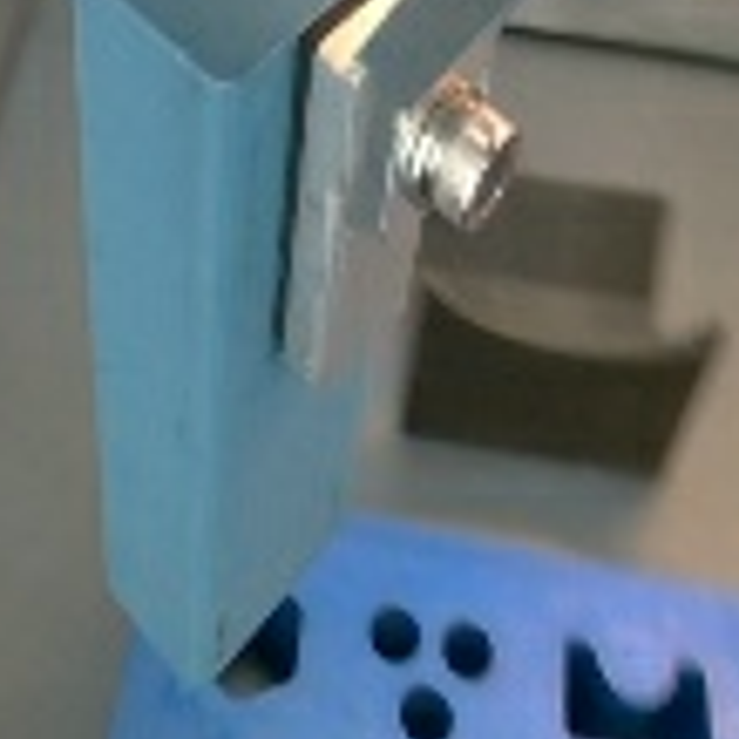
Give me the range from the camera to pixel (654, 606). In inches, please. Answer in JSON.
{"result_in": 16.2}

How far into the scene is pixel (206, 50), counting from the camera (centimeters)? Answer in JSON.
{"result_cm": 11.2}

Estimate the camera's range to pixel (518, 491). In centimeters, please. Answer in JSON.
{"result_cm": 49.2}

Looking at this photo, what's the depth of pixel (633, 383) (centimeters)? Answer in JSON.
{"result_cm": 46.7}

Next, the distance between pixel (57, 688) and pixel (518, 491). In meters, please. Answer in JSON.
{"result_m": 0.213}

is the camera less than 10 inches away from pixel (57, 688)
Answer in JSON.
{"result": false}

